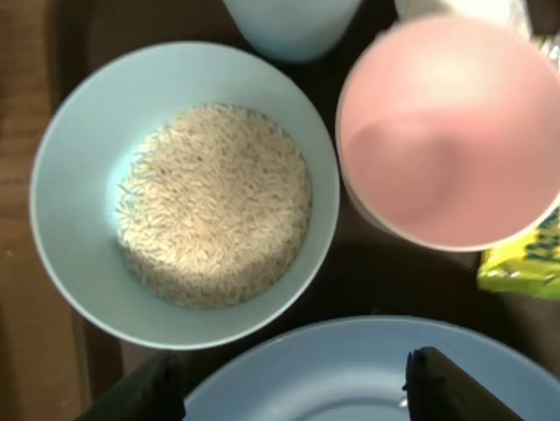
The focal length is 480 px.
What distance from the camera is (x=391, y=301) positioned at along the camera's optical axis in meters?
0.223

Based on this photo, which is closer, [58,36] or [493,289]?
[493,289]

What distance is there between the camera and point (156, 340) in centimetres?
17.9

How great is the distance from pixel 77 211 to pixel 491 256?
18.5 cm

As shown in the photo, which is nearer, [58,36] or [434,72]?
[434,72]

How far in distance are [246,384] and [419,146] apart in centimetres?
13.0

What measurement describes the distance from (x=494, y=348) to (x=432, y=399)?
0.425 ft

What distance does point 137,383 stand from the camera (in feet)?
0.254

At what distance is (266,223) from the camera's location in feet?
0.714

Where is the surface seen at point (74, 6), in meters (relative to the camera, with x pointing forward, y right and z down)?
(0.245, -0.105, -0.104)

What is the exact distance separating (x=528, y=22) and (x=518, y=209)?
13.2 centimetres

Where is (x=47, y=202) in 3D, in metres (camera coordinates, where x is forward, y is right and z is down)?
(0.193, -0.092, -0.003)

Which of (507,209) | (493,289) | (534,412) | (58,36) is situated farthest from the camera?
(58,36)

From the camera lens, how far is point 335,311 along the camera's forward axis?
0.734 ft

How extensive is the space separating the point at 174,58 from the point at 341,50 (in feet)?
0.279

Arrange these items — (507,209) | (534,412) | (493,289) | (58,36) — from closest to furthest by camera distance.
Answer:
(507,209) → (534,412) → (493,289) → (58,36)

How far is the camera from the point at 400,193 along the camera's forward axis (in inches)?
8.67

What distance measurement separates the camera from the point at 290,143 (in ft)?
0.717

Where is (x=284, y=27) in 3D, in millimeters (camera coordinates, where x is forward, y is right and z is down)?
(188, 2, -73)

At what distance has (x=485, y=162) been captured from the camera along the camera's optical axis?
0.189 meters

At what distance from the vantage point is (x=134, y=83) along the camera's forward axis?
20.2 cm

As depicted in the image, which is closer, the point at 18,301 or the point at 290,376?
the point at 290,376

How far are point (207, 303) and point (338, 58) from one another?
134 millimetres
